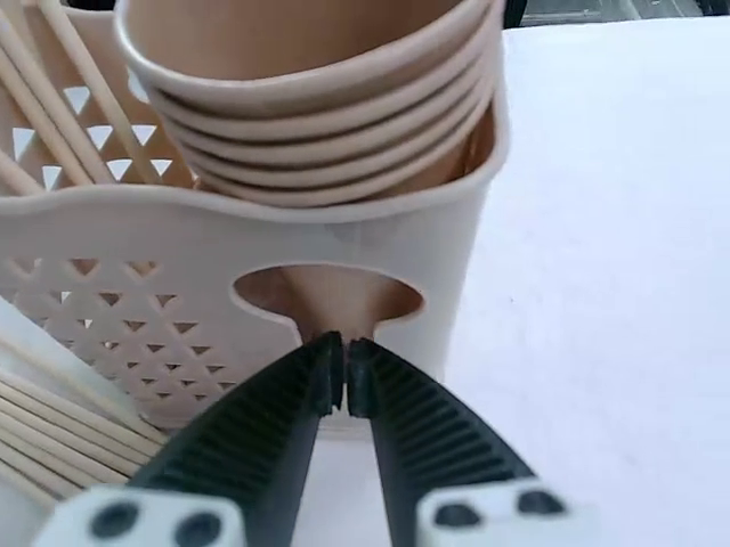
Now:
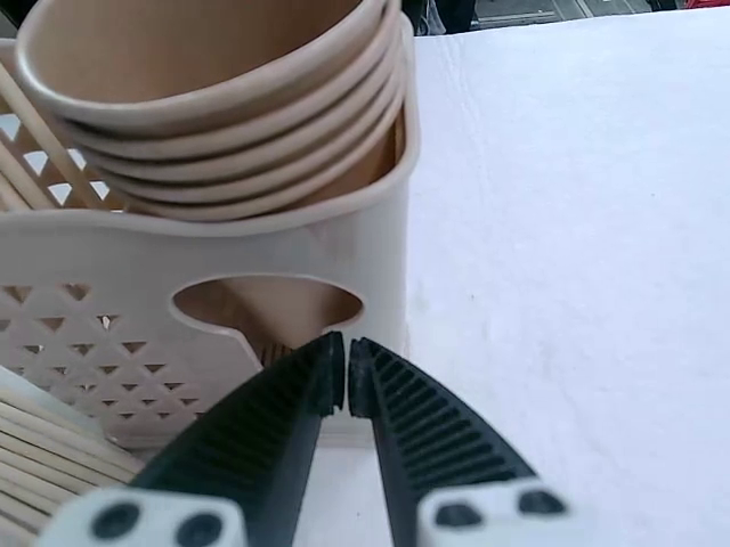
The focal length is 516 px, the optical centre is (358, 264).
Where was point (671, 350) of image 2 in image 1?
[722, 370]
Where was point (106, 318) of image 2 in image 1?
[163, 297]
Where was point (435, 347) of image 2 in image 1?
[476, 349]
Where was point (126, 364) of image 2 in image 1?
[173, 343]
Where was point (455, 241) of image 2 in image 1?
[502, 242]
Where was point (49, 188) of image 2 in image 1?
[108, 163]
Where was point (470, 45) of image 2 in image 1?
[525, 43]
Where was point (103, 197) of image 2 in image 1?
[161, 174]
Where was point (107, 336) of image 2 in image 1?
[161, 315]
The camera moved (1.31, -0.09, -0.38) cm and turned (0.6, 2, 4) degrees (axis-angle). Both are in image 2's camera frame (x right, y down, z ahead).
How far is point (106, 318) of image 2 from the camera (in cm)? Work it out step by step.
Same point in image 1: (163, 297)
Lens distortion: small
Corrected for the turn = (163, 297) rotated by (-0.6, -2, -4) degrees = (145, 317)
Parallax in x = 145 - 106 = 39 px
Pixels from centre = 145 - 358 = -213 px
Depth = (focal length · move right - pixels from centre · move ahead) / parallax = (516 · 1.31 - (-213) · (-0.38)) / 39 = (675.96 - 80.94) / 39 = 595.02 / 39 = 15.3 cm
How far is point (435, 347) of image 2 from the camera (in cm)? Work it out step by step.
Same point in image 1: (476, 349)
Lens distortion: small
Corrected for the turn = (476, 349) rotated by (-0.6, -2, -4) degrees = (463, 346)
Parallax in x = 463 - 435 = 28 px
Pixels from centre = 463 - 358 = 105 px
Depth = (focal length · move right - pixels from centre · move ahead) / parallax = (516 · 1.31 - 105 · (-0.38)) / 28 = (675.96 - (-39.9)) / 28 = 715.86 / 28 = 25.6 cm
